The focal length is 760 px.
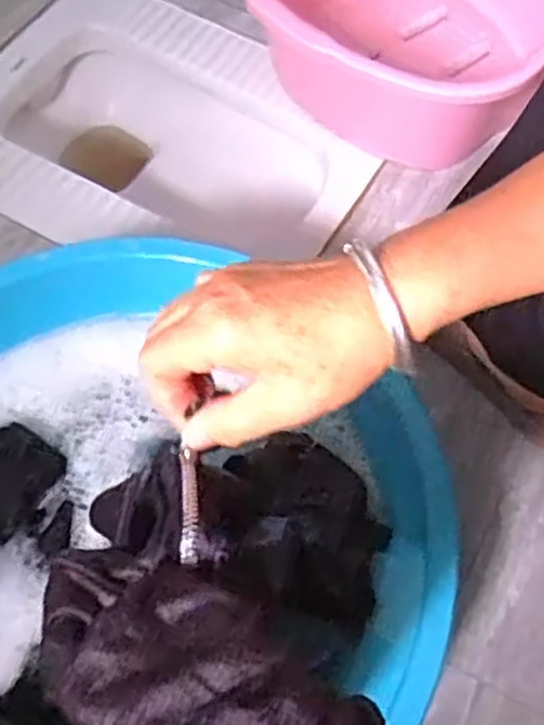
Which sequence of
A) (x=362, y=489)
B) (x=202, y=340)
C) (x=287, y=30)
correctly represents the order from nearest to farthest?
(x=202, y=340) < (x=362, y=489) < (x=287, y=30)

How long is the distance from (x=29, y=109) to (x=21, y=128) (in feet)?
0.090

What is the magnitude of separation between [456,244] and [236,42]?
77.3 cm

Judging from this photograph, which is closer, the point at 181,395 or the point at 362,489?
the point at 181,395

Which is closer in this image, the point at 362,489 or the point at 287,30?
the point at 362,489

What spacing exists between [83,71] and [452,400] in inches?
26.16

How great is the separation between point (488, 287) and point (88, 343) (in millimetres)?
472

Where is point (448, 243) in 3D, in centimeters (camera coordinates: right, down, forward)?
(7.3, -5.0, 30.4)

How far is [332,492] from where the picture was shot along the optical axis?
587mm

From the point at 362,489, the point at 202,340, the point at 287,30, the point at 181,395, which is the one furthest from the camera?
the point at 287,30

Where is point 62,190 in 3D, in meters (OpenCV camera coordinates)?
(-0.235, -0.200, 0.883)

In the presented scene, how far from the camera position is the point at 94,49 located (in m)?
0.993

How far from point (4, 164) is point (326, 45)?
0.411 m

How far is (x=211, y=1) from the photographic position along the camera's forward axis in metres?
1.006

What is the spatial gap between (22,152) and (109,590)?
716mm

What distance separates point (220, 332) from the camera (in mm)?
310

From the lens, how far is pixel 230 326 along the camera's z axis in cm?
30.9

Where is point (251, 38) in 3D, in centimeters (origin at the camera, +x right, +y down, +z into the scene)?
(-2.5, -42.4, 96.3)

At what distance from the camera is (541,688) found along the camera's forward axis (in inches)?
25.71

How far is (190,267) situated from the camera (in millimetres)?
673

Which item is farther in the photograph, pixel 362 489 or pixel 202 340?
pixel 362 489

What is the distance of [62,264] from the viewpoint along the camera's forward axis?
0.659 metres

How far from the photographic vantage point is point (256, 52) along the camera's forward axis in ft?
3.148
